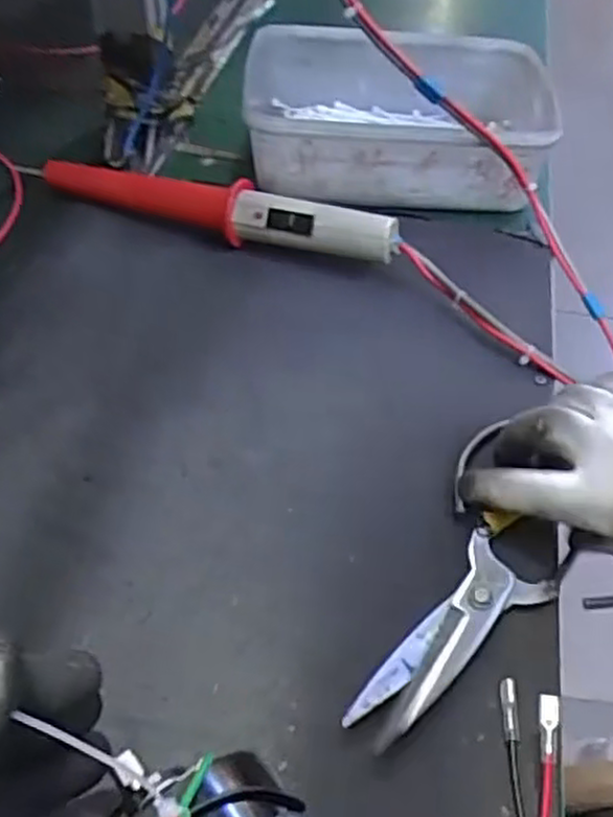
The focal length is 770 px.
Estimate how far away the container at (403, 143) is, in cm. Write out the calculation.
Edges: (241, 109), (562, 131)
Real size: about 24.5 cm
Apparent size = sqrt((562 - 241)^2 + (131 - 109)^2) = 322 px
Distance = focal length * real size / apparent size = 770 * 24.5 / 322 = 58.6 cm
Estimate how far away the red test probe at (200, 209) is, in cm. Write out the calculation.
Edges: (45, 163), (396, 253)
Real size: about 24.4 cm
Apparent size = sqrt((396 - 45)^2 + (253 - 163)^2) = 362 px
Distance = focal length * real size / apparent size = 770 * 24.4 / 362 = 51.9 cm
